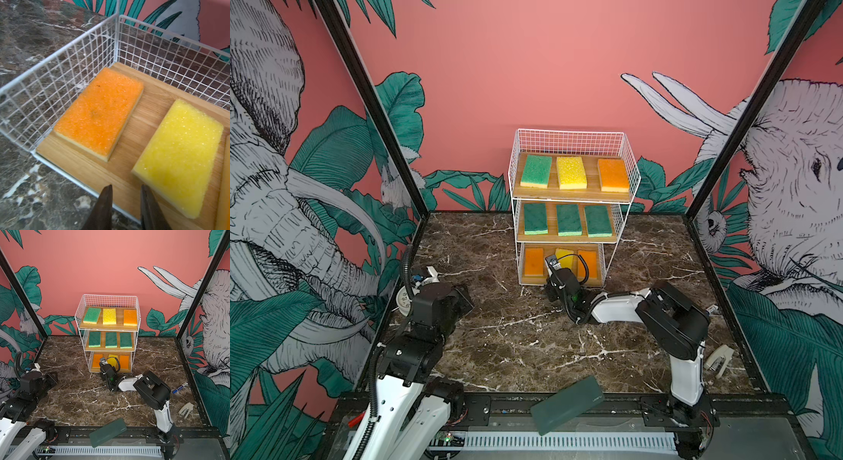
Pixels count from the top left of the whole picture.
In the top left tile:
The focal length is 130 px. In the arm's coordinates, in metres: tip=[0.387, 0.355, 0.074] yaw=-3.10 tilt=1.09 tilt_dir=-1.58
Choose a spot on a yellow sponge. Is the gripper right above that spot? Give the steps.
Yellow sponge: at (180, 155)
Spot straight below the gripper: (119, 200)
Error right in the picture ≈ 0.064 m
Error up in the picture ≈ 0.036 m
Picture right, in the arm's axes = (cos(yaw), sin(yaw)) = (cos(-3.10), sin(-3.10)) = (-0.999, -0.042)
Picture up, in the arm's axes = (-sin(yaw), cos(yaw)) = (0.042, -0.999)
Move = error right × picture right + error up × picture up = 0.064 × (-0.999, -0.042) + 0.036 × (0.042, -0.999) = (-0.062, -0.039) m
New position = tip + move = (0.387, 0.355) + (-0.062, -0.039) = (0.325, 0.316) m
Length of the move = √((-0.062)² + (-0.039)²) = 0.073 m
Lined up (within 0.02 m)? 0.073 ≥ 0.02, so no
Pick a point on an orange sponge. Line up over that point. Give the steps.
Orange sponge: at (100, 113)
Spot straight below the gripper: (119, 200)
Error right in the picture ≈ -0.027 m
Error up in the picture ≈ 0.083 m
Picture right, in the arm's axes = (cos(yaw), sin(yaw)) = (cos(-3.10), sin(-3.10)) = (-0.999, -0.042)
Picture up, in the arm's axes = (-sin(yaw), cos(yaw)) = (0.042, -0.999)
Move = error right × picture right + error up × picture up = -0.027 × (-0.999, -0.042) + 0.083 × (0.042, -0.999) = (0.030, -0.082) m
New position = tip + move = (0.387, 0.355) + (0.030, -0.082) = (0.417, 0.273) m
Length of the move = √(0.030² + (-0.082)²) = 0.087 m
Lined up already (within 0.02 m)? 0.087 ≥ 0.02, so no
